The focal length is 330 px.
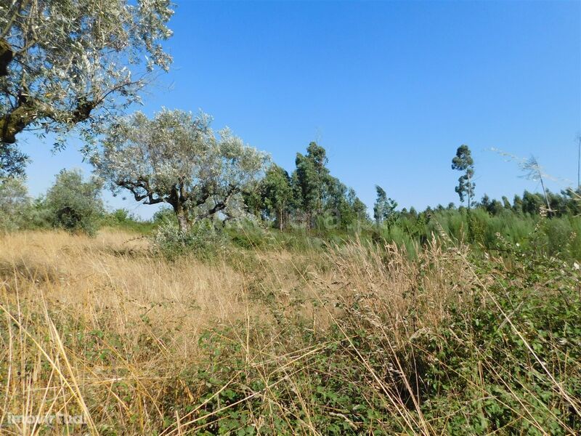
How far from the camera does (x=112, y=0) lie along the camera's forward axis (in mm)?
5004

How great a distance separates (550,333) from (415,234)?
4.13m

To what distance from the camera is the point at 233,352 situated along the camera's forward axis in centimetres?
265

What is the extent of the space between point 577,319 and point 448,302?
0.78m

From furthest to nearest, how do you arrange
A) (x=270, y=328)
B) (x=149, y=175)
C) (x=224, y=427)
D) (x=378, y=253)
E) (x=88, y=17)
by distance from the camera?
(x=149, y=175), (x=88, y=17), (x=378, y=253), (x=270, y=328), (x=224, y=427)

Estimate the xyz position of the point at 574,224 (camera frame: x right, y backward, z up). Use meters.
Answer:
(3.68, -4.30, -0.08)

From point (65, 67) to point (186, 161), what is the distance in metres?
6.33

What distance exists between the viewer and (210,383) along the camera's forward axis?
2.17 m

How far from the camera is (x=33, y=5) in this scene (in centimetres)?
408

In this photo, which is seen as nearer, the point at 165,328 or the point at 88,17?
the point at 165,328

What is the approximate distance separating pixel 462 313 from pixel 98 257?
6.67m

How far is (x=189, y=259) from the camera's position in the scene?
26.1 feet

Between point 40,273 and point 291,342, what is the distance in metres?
4.79

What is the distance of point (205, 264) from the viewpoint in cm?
720

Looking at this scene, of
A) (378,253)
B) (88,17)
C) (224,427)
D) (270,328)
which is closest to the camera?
(224,427)

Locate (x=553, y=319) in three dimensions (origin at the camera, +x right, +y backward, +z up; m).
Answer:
(1.81, -2.27, -0.70)

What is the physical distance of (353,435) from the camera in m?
1.82

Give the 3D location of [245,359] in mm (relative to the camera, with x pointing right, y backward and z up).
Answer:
(-329, -2404, -1025)

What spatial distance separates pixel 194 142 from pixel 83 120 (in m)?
5.85

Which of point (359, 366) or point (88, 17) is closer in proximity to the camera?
point (359, 366)

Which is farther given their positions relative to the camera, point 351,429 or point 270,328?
point 270,328

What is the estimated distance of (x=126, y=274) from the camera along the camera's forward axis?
18.8 feet

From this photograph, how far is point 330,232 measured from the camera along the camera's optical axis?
8172 millimetres
